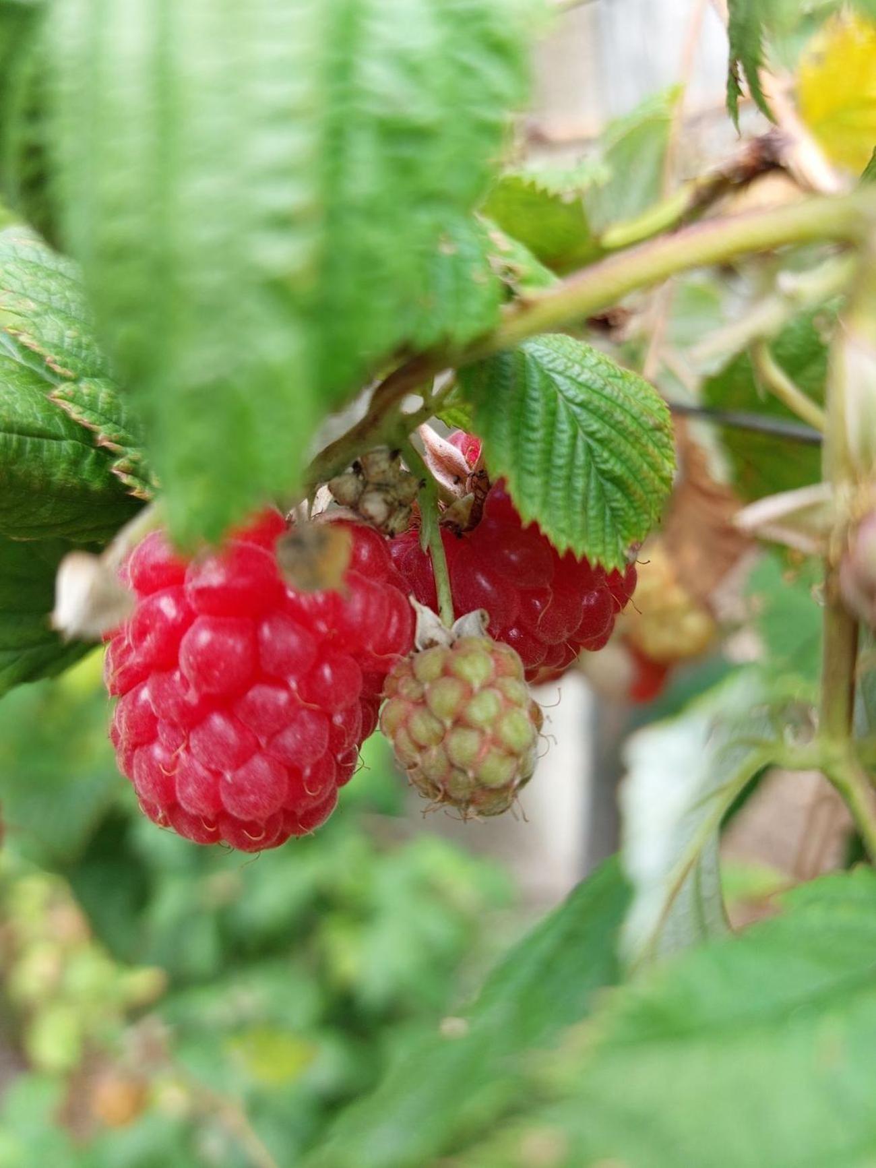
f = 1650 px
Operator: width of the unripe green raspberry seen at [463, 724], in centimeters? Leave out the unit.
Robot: 1.0
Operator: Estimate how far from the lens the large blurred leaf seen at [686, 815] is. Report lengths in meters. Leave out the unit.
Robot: 0.159
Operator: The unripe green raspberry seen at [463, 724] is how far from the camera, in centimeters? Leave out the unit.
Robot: 11.1
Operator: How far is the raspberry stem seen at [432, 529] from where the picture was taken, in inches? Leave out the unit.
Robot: 4.5
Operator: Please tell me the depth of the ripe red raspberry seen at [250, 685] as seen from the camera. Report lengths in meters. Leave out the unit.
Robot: 0.112
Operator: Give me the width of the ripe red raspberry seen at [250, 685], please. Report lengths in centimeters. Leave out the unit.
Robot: 1.8
